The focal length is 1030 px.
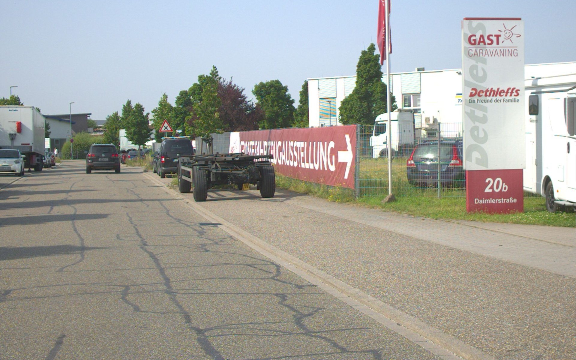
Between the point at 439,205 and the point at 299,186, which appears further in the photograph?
the point at 299,186

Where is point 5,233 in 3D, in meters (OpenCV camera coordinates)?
(-5.59, 1.14, 20.50)

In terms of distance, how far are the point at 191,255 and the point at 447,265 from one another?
441cm

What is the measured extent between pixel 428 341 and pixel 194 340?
197 cm

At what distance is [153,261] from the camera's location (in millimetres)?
14947

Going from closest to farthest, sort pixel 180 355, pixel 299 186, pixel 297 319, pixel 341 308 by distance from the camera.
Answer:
pixel 180 355
pixel 297 319
pixel 341 308
pixel 299 186

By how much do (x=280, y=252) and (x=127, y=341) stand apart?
766 cm

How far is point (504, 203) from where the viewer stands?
68.4ft

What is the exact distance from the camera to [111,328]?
30.1 feet

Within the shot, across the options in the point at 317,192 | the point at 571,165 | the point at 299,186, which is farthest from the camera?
the point at 299,186

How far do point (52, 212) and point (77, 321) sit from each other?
1758 centimetres

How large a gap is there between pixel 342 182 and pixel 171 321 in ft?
65.3

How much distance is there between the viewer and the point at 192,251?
16560mm

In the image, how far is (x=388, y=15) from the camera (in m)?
26.2

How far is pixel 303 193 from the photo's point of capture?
3208cm

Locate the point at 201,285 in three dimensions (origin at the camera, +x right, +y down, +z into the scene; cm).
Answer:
(-102, 130, 1229)

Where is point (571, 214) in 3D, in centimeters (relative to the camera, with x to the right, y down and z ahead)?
(549, 73, 1976)

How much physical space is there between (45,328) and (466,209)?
14.1m

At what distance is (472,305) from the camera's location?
10.0m

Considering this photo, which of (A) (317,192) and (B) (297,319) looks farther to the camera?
(A) (317,192)

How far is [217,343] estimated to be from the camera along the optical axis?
8.47m

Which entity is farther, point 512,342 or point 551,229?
point 551,229

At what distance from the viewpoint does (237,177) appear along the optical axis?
31.5 metres
